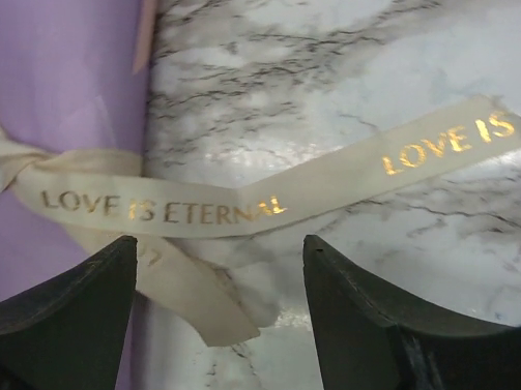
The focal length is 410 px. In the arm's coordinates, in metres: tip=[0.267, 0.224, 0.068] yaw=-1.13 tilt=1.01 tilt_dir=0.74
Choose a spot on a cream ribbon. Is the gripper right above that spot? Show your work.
Cream ribbon: pixel (90, 190)
Where the gripper would land: (268, 239)
Error right in the image ≈ -0.062 m
Error up in the image ≈ 0.023 m
Image right, in the arm's axes = (cos(yaw), sin(yaw)) = (cos(-1.13), sin(-1.13)) = (0.427, -0.904)
Image up, in the arm's axes = (-sin(yaw), cos(yaw)) = (0.904, 0.427)
Move = error right · image right + error up · image up = -0.062 · (0.427, -0.904) + 0.023 · (0.904, 0.427) = (-0.006, 0.066) m
Target = tip + move = (0.267, 0.224) + (-0.006, 0.066) = (0.261, 0.290) m
Distance to move = √((-0.006)² + 0.066²) = 0.066 m
Lined up (within 0.02 m)? 0.066 ≥ 0.02, so no
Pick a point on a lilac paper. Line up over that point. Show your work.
Lilac paper: pixel (62, 1)
Where the gripper would land: (268, 239)
Error right in the image ≈ -0.066 m
Error up in the image ≈ 0.102 m
Image right, in the arm's axes = (cos(yaw), sin(yaw)) = (cos(-1.13), sin(-1.13)) = (0.427, -0.904)
Image up, in the arm's axes = (-sin(yaw), cos(yaw)) = (0.904, 0.427)
Move = error right · image right + error up · image up = -0.066 · (0.427, -0.904) + 0.102 · (0.904, 0.427) = (0.064, 0.103) m
Target = tip + move = (0.267, 0.224) + (0.064, 0.103) = (0.331, 0.327) m
Distance to move = √(0.064² + 0.103²) = 0.121 m
Lined up before moving (within 0.02 m)? 0.121 ≥ 0.02, so no
